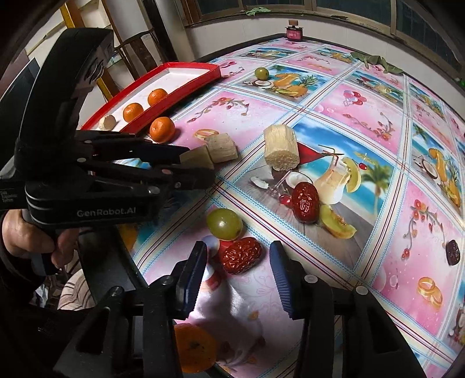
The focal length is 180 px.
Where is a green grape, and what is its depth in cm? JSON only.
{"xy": [225, 225], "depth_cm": 12.4}
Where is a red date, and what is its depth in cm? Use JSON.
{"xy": [305, 200], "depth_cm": 12.4}
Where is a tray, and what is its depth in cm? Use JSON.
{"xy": [180, 79], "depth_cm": 31.0}
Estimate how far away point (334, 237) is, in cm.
12.2
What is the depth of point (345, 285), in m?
0.102
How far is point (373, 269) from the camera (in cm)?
10.2
